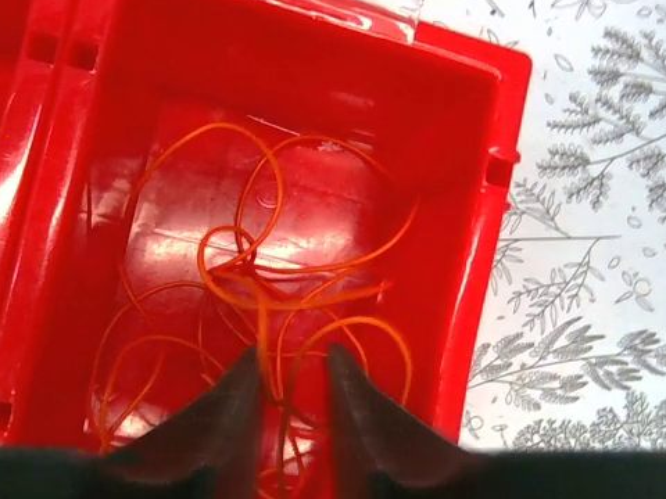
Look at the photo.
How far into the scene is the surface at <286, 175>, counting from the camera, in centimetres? about 21.7 cm
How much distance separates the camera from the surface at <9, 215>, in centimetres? about 12.6 cm
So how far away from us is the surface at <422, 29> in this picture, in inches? about 5.9 in
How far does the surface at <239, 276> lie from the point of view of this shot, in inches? about 8.3 in
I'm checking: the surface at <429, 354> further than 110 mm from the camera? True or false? true
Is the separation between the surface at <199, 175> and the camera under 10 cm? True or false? false
